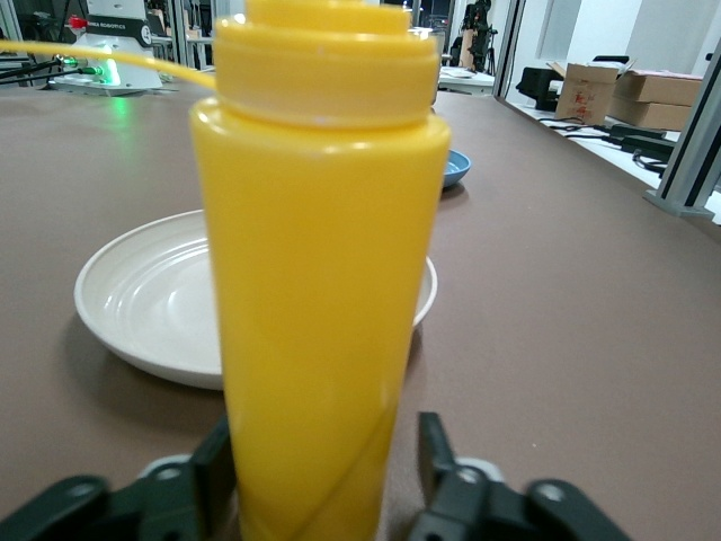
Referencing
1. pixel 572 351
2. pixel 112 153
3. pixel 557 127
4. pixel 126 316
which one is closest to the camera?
pixel 126 316

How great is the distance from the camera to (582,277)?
334 millimetres

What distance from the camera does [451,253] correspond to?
354mm

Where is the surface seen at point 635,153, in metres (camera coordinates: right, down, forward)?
(0.511, -0.222, 0.810)

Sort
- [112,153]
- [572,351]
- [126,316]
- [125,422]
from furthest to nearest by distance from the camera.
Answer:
[112,153] > [572,351] > [126,316] > [125,422]

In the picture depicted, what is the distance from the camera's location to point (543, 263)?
35.3cm

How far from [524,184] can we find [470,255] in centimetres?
25.9

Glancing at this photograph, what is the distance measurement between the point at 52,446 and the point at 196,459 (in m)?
0.086

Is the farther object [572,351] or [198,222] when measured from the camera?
[198,222]

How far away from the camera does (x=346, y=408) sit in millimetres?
91

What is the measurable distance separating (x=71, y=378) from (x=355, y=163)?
0.657 feet

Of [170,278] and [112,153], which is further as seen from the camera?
[112,153]

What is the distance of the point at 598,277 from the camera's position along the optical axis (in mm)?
337

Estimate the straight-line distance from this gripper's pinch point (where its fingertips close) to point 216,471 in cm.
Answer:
4.6

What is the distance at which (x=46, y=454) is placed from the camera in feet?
0.535

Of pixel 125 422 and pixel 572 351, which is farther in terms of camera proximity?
pixel 572 351

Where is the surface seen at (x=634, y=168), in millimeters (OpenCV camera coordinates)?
(457, -175, 727)

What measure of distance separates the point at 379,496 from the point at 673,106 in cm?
146.0

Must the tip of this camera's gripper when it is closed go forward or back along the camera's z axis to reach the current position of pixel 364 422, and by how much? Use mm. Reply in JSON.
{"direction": "back", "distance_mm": 67}

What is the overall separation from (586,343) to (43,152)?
59.7 centimetres

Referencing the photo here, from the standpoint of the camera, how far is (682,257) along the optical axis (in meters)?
0.388

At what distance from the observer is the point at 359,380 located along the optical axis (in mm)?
88

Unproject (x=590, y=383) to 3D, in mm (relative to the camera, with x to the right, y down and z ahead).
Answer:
(118, 58, 225)

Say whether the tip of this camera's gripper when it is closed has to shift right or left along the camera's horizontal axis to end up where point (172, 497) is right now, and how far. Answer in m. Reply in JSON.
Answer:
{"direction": "left", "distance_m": 0.035}

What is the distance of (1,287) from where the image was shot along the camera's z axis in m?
0.259

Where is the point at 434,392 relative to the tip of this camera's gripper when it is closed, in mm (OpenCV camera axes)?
(45, -2, 47)

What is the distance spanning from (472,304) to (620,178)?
1.625 ft
